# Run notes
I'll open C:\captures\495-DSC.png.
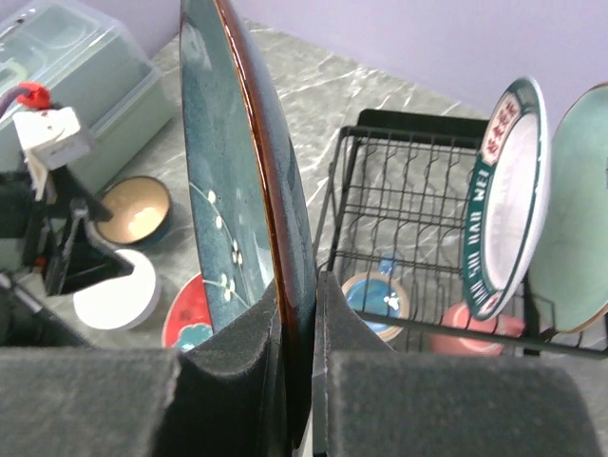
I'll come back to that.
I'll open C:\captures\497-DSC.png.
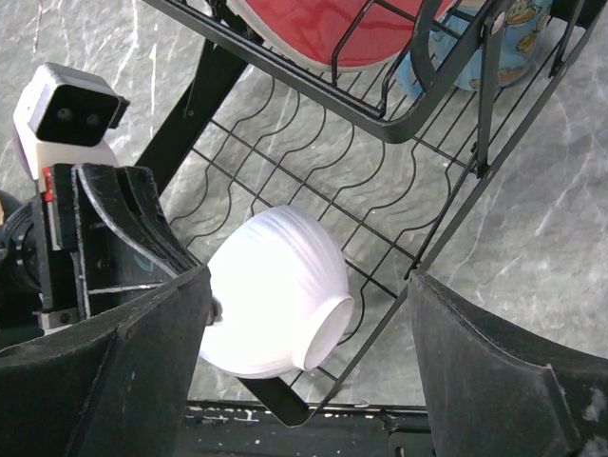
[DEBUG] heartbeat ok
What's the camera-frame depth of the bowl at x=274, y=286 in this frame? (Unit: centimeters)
It's 23.3 centimeters away.

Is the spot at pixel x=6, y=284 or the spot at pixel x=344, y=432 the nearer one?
The spot at pixel x=6, y=284, it seems.

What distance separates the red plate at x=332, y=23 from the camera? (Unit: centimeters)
That's 13.5 centimeters.

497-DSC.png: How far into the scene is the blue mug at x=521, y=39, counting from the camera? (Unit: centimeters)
28.3 centimeters or so.

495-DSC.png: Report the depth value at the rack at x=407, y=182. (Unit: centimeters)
The depth is 69.1 centimeters.

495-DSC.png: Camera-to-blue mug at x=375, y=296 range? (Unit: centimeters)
The camera is 45.9 centimeters from the blue mug at x=375, y=296.

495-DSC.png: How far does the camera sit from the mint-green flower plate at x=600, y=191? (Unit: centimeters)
Its depth is about 31.3 centimeters.

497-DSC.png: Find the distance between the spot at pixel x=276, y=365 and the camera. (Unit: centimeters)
Close to 24.4 centimeters.

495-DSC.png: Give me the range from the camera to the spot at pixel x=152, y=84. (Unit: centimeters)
72.2 centimeters.

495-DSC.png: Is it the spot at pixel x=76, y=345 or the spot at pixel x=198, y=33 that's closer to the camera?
Going with the spot at pixel x=198, y=33.

